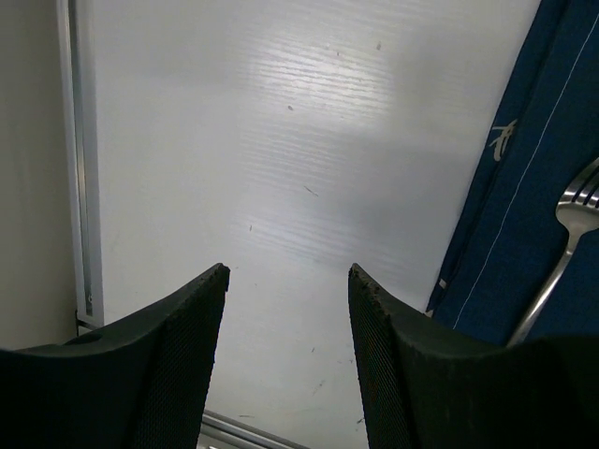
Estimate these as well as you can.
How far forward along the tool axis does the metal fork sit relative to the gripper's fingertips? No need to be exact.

0.06 m

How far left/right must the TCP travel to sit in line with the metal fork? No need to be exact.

0.17 m right

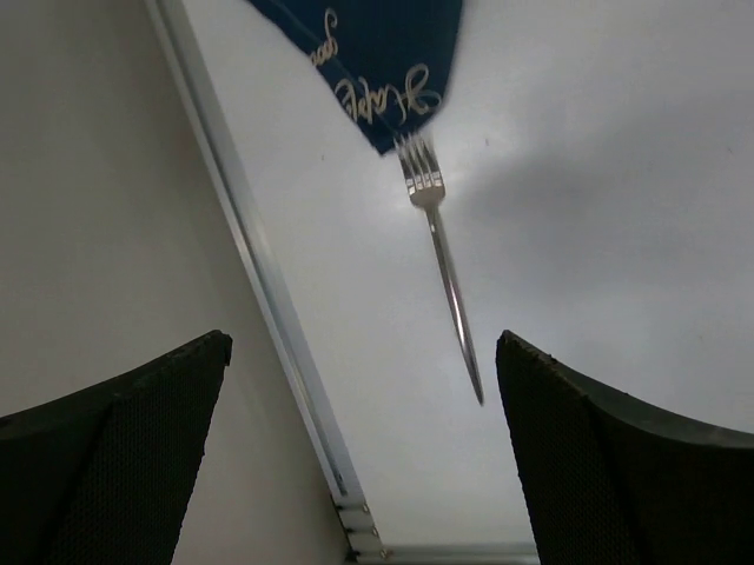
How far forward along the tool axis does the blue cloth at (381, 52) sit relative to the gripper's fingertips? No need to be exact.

0.24 m

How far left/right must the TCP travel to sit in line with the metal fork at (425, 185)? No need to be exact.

0.04 m right

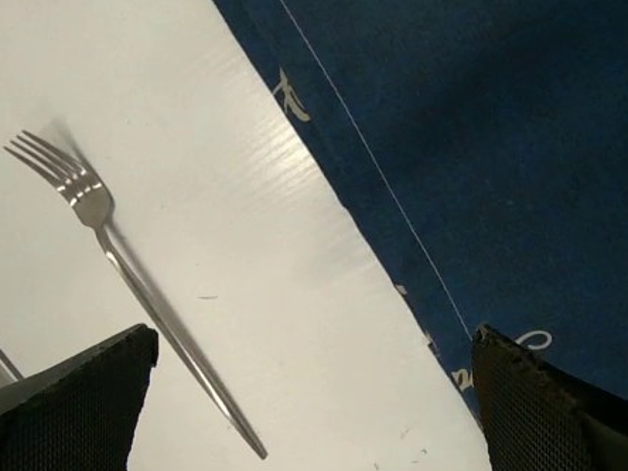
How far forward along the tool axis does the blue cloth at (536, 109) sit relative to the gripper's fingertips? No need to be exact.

0.10 m

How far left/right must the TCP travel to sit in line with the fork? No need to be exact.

0.13 m left

